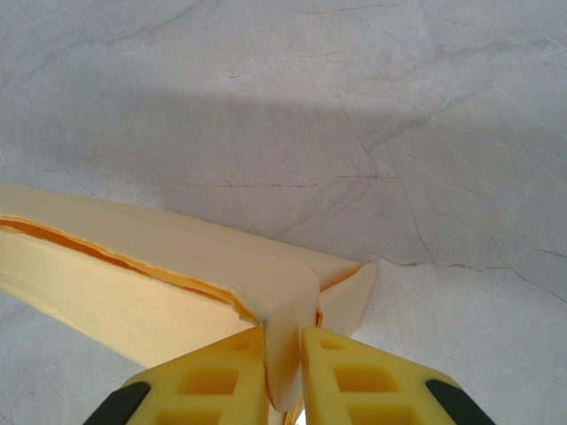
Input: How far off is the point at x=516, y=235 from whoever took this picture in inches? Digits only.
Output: 6.9
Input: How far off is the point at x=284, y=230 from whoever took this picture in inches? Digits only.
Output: 8.7
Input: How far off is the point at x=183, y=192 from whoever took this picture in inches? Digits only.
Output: 9.9
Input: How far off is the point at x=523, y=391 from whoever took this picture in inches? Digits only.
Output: 6.5
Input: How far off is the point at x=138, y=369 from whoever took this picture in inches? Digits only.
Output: 9.7
